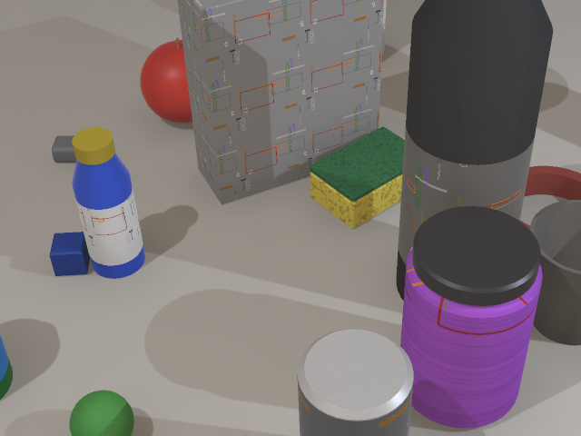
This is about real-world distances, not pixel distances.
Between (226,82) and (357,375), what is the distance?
31.1 centimetres

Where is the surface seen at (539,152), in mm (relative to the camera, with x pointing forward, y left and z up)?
(863, -233, 61)

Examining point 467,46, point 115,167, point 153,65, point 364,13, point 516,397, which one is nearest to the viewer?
point 467,46

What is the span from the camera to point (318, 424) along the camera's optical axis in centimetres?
51.8

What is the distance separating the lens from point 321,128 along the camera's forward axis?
32.15 inches

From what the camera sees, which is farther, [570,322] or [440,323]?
[570,322]

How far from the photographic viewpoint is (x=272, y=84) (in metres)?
0.764

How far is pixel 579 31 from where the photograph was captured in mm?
1021

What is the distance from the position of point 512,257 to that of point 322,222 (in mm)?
258

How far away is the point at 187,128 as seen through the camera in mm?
909

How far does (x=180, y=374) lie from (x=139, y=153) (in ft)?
0.906

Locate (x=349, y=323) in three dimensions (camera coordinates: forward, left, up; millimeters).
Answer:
(711, -45, -81)

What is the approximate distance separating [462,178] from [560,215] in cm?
11.4

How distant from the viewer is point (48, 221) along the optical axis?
0.812 metres

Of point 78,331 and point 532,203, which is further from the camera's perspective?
point 532,203

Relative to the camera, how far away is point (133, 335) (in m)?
0.709

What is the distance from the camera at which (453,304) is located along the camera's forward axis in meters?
0.559
